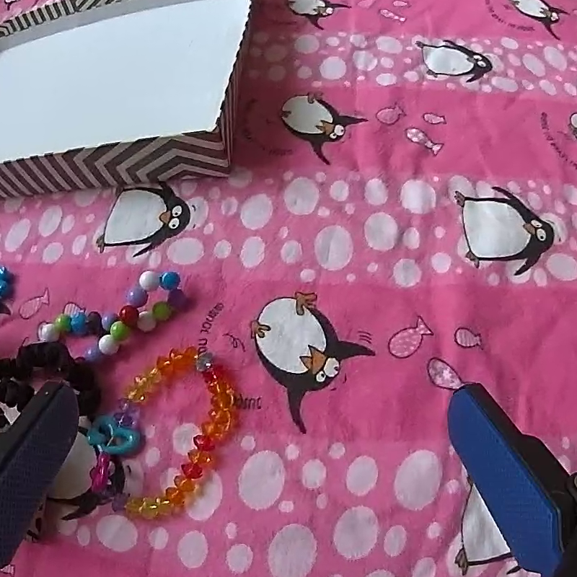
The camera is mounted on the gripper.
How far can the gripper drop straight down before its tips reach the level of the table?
5.2cm

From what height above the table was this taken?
18.1cm

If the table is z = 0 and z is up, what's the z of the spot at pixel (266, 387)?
0.0cm

